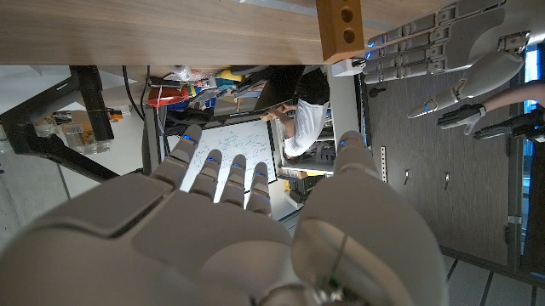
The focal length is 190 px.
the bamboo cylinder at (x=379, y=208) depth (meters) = can't see any bamboo cylinder
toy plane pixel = toy plane not found
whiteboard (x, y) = (x=223, y=142)
